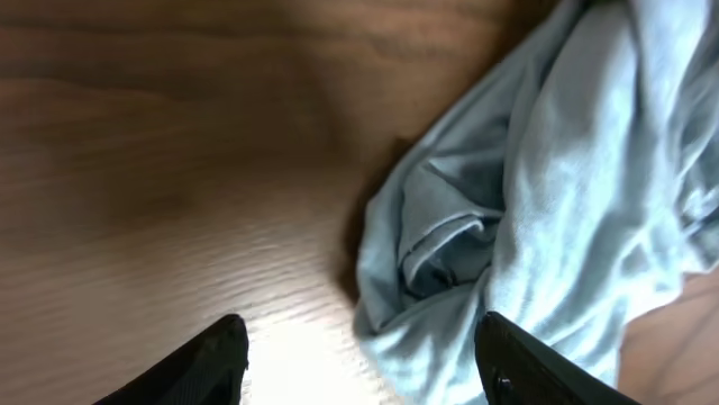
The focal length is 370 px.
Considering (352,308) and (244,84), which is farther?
(352,308)

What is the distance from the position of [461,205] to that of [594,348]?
0.326 feet

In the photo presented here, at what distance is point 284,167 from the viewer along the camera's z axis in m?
0.14

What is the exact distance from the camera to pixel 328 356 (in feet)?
0.50

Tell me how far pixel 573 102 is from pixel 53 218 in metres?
0.20

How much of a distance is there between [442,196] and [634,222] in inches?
3.40

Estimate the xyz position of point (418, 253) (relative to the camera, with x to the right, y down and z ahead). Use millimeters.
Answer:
(22, 20, 147)

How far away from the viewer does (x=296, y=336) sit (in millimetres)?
147

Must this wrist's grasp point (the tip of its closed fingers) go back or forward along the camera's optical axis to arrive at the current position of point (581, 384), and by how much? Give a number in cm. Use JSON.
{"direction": "back", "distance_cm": 3.6}

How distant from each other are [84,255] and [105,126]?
0.142 ft

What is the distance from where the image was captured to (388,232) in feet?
0.50

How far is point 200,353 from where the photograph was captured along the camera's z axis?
70mm

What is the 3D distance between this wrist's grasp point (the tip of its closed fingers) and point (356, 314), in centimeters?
5.9

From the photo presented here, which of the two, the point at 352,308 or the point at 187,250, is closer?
the point at 187,250

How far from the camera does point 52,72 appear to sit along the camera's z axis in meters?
0.11

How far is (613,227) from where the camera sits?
0.16 m

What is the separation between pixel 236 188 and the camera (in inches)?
5.30

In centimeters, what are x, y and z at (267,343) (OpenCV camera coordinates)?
(-3.7, 5.6, 14.4)

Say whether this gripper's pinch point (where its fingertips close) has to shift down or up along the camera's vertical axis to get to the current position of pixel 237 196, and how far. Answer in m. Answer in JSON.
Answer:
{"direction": "up", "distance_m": 0.036}

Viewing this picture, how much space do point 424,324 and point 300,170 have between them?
0.08 m

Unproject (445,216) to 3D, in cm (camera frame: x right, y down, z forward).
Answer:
(3.3, 0.5, 14.6)

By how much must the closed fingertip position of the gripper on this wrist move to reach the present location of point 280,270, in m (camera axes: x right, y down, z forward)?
(-0.031, -0.007, 0.047)

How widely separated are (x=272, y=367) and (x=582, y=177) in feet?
0.48

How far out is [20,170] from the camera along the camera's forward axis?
0.11 m

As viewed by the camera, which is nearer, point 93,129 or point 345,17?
point 93,129
